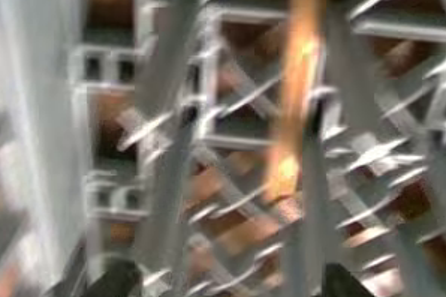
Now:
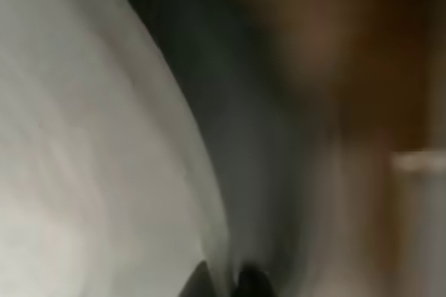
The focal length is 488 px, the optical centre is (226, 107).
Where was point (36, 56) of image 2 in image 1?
out of view
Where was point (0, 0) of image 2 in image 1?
out of view
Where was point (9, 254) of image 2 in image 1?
out of view
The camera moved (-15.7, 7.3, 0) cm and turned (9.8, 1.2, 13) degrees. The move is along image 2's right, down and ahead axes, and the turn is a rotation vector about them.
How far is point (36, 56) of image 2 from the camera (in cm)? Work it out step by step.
Same point in image 1: out of view, so can't triangulate
Estimated depth: about 19.9 cm
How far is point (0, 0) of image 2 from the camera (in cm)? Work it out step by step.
Same point in image 1: out of view, so can't triangulate
Estimated depth: about 19.2 cm
